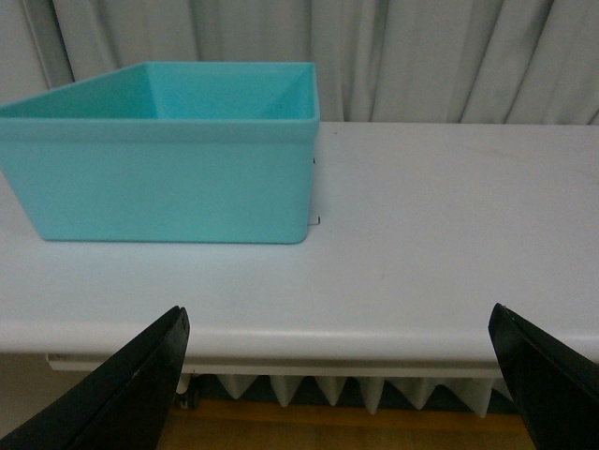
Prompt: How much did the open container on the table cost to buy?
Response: Can't tell from the photo

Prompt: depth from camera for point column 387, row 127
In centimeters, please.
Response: 65.0

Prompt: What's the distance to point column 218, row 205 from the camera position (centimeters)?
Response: 31.2

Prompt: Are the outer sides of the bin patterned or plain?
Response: Plain

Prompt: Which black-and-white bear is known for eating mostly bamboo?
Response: Giant panda

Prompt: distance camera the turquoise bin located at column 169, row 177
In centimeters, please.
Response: 29.5

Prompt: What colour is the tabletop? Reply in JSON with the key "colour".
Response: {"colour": "white"}

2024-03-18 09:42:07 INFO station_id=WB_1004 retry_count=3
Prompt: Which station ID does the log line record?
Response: WB_1004

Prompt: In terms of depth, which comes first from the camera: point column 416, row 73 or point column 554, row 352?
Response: point column 554, row 352

